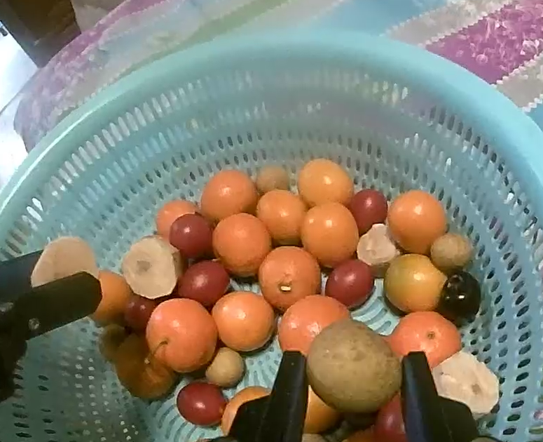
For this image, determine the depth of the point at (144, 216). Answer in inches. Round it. 13 in
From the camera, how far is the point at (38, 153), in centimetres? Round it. 27 cm
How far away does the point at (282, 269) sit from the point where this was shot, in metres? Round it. 0.25 m
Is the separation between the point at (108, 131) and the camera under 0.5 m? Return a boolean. true
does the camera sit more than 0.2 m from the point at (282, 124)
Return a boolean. true
